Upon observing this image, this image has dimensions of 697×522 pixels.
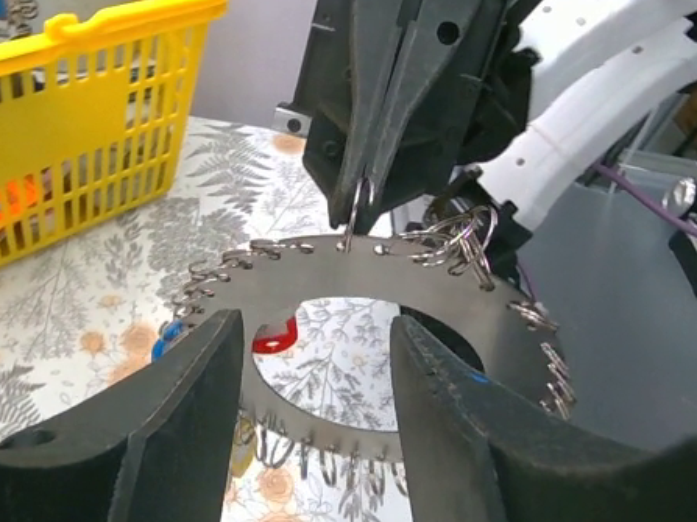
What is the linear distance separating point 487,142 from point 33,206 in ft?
1.245

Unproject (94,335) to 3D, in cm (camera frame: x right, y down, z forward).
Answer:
(-22.0, 6.5, 52.0)

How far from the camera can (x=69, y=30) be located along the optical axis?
394 millimetres

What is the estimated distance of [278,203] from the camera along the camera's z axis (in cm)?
68.0

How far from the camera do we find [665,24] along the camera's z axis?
0.409 m

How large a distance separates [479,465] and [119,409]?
4.9cm

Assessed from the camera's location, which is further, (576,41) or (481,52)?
(576,41)

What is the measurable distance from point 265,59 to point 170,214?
242mm

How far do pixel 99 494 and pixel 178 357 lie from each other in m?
0.053

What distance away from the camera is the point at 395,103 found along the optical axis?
19.6 cm

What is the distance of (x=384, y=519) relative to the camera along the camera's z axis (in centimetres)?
47.7

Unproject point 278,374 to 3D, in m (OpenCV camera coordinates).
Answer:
(-0.062, 0.100, 0.538)

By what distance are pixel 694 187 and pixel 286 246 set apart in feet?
2.482

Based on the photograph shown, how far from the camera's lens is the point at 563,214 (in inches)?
30.92

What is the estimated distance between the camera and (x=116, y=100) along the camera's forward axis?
489 mm

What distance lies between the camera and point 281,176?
0.710 m

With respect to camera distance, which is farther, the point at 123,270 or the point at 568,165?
the point at 123,270

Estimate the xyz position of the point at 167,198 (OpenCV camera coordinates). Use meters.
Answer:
(-0.193, -0.067, 0.644)

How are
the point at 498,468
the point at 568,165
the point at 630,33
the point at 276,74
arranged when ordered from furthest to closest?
1. the point at 276,74
2. the point at 568,165
3. the point at 630,33
4. the point at 498,468

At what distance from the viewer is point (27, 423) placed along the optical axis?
45.8 centimetres

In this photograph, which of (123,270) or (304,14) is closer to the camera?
(123,270)

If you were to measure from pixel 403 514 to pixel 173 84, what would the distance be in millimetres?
407

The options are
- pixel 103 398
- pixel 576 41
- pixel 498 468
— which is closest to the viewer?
pixel 498 468
